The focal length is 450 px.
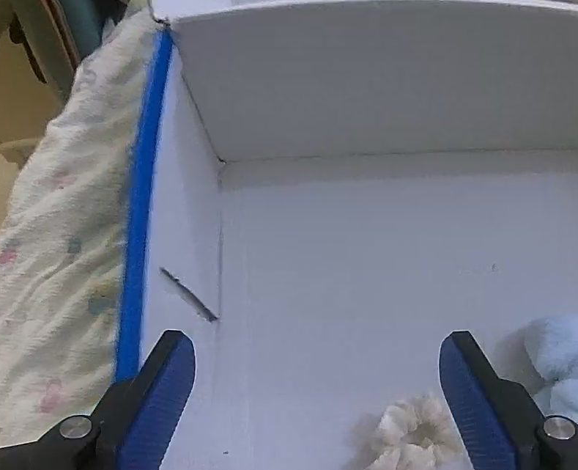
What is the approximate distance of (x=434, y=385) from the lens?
227 millimetres

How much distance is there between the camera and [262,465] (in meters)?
0.219

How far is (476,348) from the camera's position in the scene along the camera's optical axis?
0.102 meters

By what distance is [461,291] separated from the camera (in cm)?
24.7

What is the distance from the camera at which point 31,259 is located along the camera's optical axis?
290 mm

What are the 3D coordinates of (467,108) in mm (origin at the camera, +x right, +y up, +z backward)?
(105, 75, -244)

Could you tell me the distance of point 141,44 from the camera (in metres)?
0.400

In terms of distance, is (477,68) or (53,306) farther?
(53,306)

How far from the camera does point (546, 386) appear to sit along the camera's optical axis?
200mm

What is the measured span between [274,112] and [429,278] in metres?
0.131

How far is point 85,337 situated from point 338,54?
0.227 m

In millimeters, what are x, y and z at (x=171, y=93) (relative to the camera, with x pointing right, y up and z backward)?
(-54, 63, -192)

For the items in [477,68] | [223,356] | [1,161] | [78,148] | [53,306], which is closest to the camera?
[477,68]

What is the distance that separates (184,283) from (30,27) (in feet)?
1.368

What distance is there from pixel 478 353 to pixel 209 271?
0.562 ft

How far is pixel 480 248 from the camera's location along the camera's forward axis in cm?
25.5

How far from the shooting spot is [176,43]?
0.653ft

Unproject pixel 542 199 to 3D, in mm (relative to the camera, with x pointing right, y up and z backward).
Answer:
(166, 22, -263)

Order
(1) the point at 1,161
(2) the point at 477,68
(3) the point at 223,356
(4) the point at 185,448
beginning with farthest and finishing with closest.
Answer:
(1) the point at 1,161, (3) the point at 223,356, (2) the point at 477,68, (4) the point at 185,448

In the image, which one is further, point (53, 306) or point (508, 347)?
point (53, 306)

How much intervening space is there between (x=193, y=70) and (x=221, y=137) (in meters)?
0.061

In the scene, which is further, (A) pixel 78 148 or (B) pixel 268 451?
(A) pixel 78 148

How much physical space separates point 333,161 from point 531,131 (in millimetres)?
135
